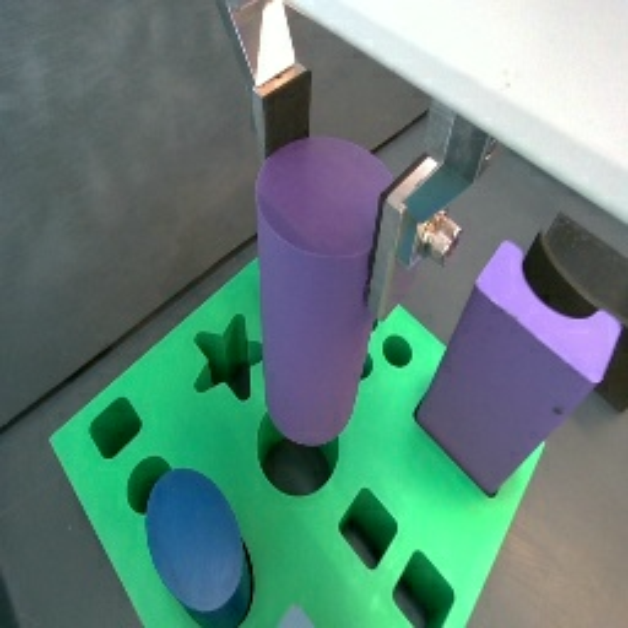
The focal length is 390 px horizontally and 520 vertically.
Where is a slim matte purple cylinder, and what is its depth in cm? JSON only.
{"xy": [317, 197], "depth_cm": 14.0}
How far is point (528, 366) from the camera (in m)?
0.178
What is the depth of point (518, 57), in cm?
6.3
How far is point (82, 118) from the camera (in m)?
0.308
